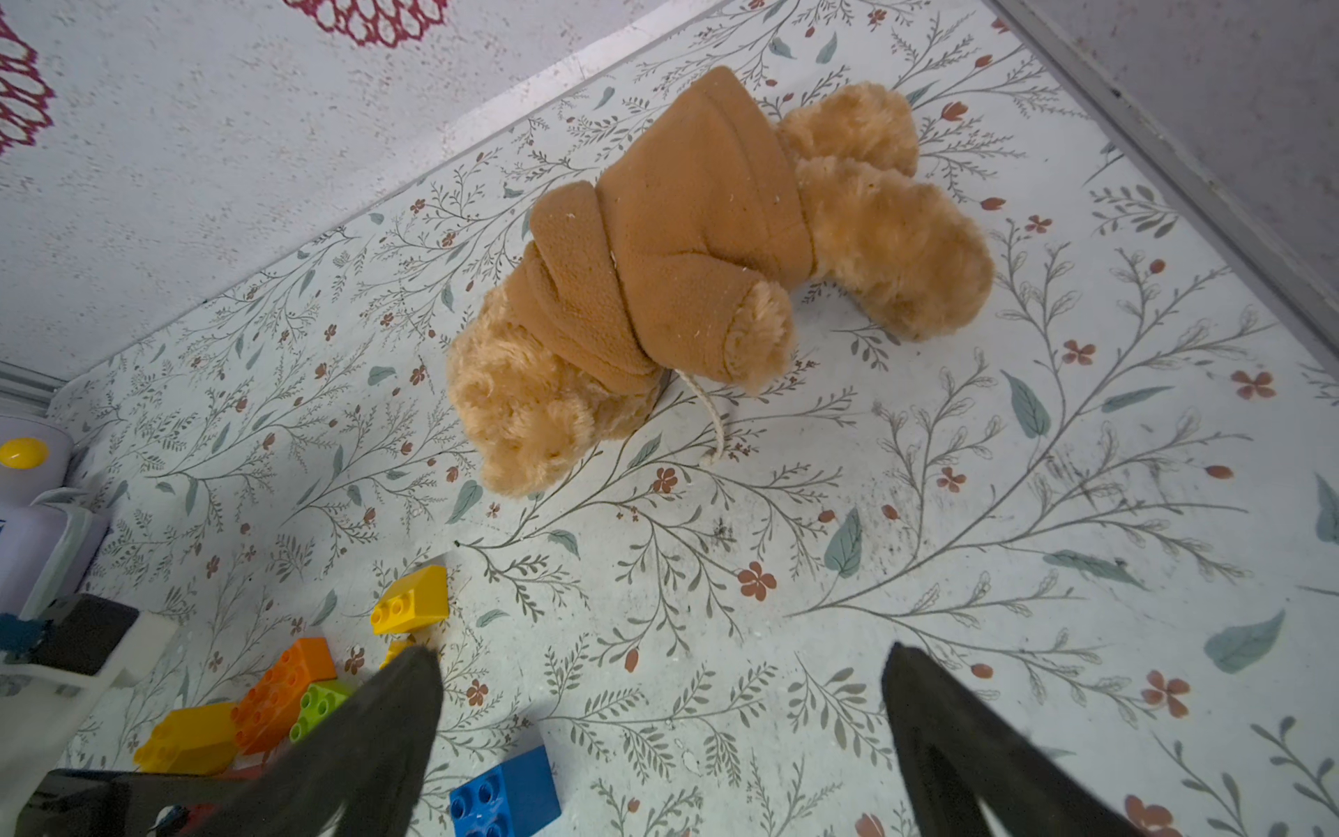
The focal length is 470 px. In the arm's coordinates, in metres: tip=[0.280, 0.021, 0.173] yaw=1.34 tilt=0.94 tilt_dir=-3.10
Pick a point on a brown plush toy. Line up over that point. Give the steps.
Brown plush toy: pixel (667, 259)
Going straight down, the gripper lands at: (780, 654)
Error right in the picture ≈ -0.021 m
Error up in the picture ≈ 0.152 m
Picture right, in the arm's axes = (cos(yaw), sin(yaw)) = (cos(1.34), sin(1.34)) = (0.229, 0.973)
Picture up, in the arm's axes = (-sin(yaw), cos(yaw)) = (-0.973, 0.229)
Move = error right * picture right + error up * picture up = -0.021 * (0.229, 0.973) + 0.152 * (-0.973, 0.229) = (-0.153, 0.014) m
Target = tip + move = (0.280, 0.021) + (-0.153, 0.014) = (0.127, 0.035) m
Distance to move = sqrt((-0.153)^2 + 0.014^2) = 0.154 m
Lined up already (within 0.02 m)? 0.154 >= 0.02, so no
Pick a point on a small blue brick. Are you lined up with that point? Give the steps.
Small blue brick: pixel (504, 803)
Going straight down, the gripper lands at: (780, 654)
Error right in the picture ≈ -0.129 m
Error up in the picture ≈ -0.060 m
Picture right, in the arm's axes = (cos(yaw), sin(yaw)) = (cos(1.34), sin(1.34)) = (0.229, 0.973)
Picture up, in the arm's axes = (-sin(yaw), cos(yaw)) = (-0.973, 0.229)
Move = error right * picture right + error up * picture up = -0.129 * (0.229, 0.973) + (-0.060) * (-0.973, 0.229) = (0.029, -0.139) m
Target = tip + move = (0.280, 0.021) + (0.029, -0.139) = (0.309, -0.118) m
Distance to move = sqrt(0.029^2 + (-0.139)^2) = 0.142 m
Lined up (within 0.02 m)? 0.142 >= 0.02, so no
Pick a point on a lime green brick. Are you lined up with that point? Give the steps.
Lime green brick: pixel (328, 690)
Going straight down, the gripper lands at: (780, 654)
Error right in the picture ≈ -0.286 m
Error up in the picture ≈ -0.023 m
Picture right, in the arm's axes = (cos(yaw), sin(yaw)) = (cos(1.34), sin(1.34)) = (0.229, 0.973)
Picture up, in the arm's axes = (-sin(yaw), cos(yaw)) = (-0.973, 0.229)
Move = error right * picture right + error up * picture up = -0.286 * (0.229, 0.973) + (-0.023) * (-0.973, 0.229) = (-0.043, -0.284) m
Target = tip + move = (0.280, 0.021) + (-0.043, -0.284) = (0.237, -0.263) m
Distance to move = sqrt((-0.043)^2 + (-0.284)^2) = 0.287 m
Lined up (within 0.02 m)? 0.287 >= 0.02, so no
